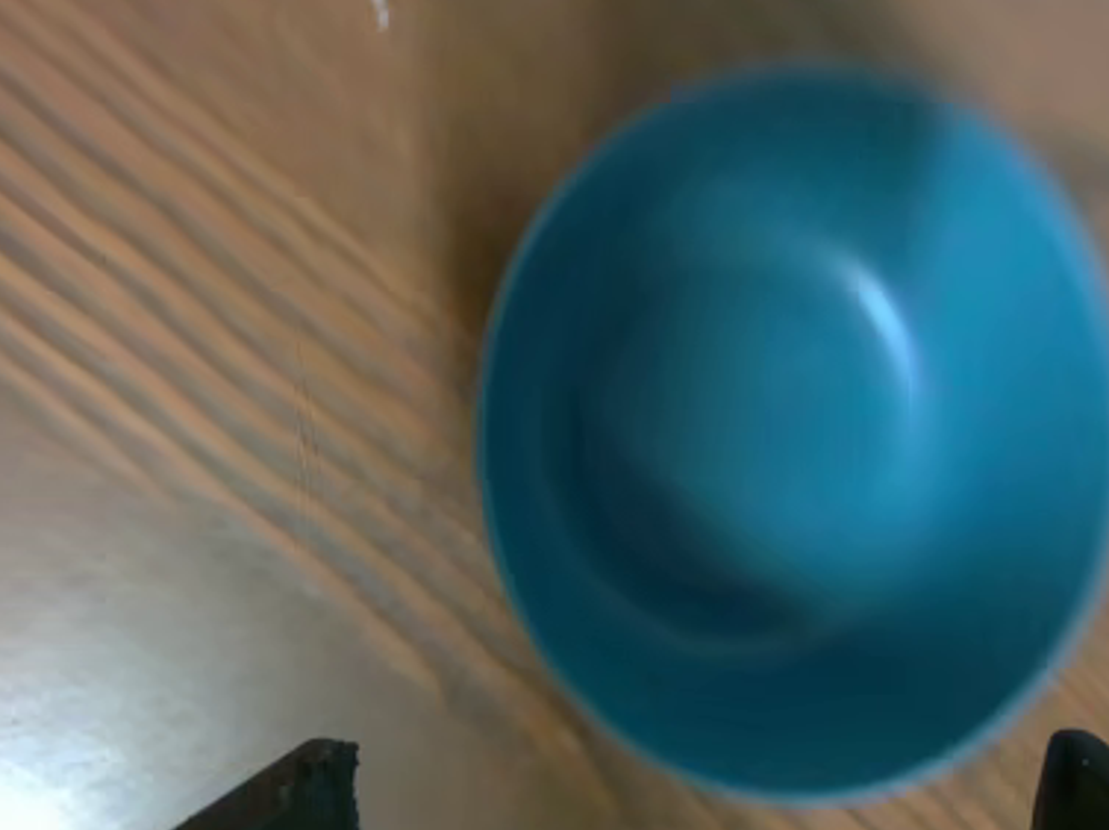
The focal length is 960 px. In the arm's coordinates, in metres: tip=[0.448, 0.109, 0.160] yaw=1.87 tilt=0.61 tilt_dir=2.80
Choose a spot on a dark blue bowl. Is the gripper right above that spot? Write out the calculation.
Dark blue bowl: pixel (804, 381)
Going straight down, the gripper lands at: (428, 588)
Error right in the image ≈ 0.108 m
Error up in the image ≈ 0.058 m
Image right, in the arm's axes = (cos(yaw), sin(yaw)) = (cos(1.87), sin(1.87)) = (-0.295, 0.956)
Image up, in the arm's axes = (-sin(yaw), cos(yaw)) = (-0.956, -0.295)
Move = error right * image right + error up * image up = 0.108 * (-0.295, 0.956) + 0.058 * (-0.956, -0.295) = (-0.087, 0.086) m
Target = tip + move = (0.448, 0.109) + (-0.087, 0.086) = (0.361, 0.195) m
Length of the move = sqrt((-0.087)^2 + 0.086^2) = 0.122 m
Lined up (within 0.02 m)? 0.122 >= 0.02, so no
